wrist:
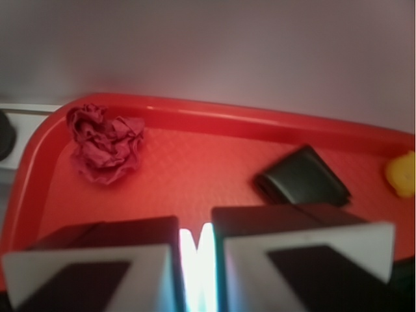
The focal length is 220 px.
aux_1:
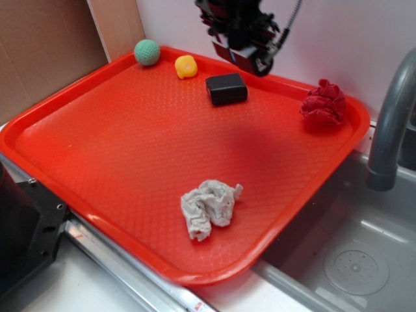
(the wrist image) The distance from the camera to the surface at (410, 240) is 15cm.
